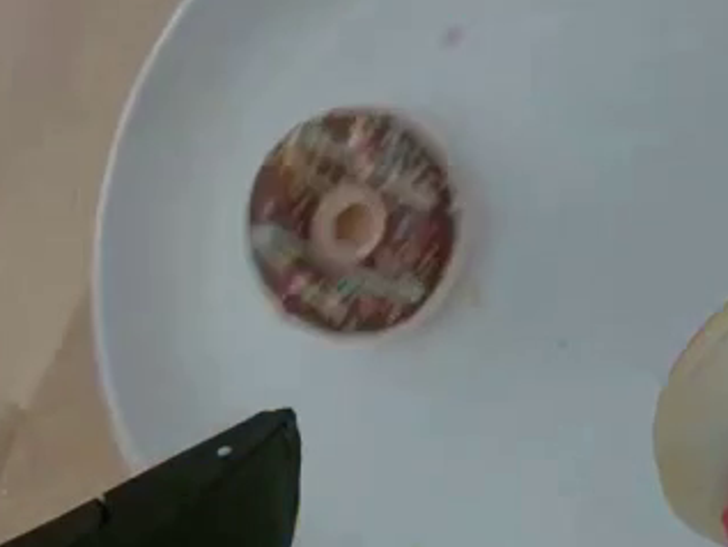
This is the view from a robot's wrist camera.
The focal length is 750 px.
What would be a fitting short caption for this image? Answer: Sprinkled donut on a plate
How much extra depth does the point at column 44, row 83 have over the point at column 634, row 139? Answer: 1.7in
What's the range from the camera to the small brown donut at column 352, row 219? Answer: 6.2in
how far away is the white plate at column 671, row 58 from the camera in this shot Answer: 5.9in
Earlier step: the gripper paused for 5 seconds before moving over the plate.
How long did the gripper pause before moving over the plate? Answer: 5 seconds
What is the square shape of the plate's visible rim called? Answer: It isn't square; the rim is curved.
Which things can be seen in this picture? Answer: A toy-like donut with sprinkles, a white plate, a tan surface, a black gripper finger and part of a pale rounded object.
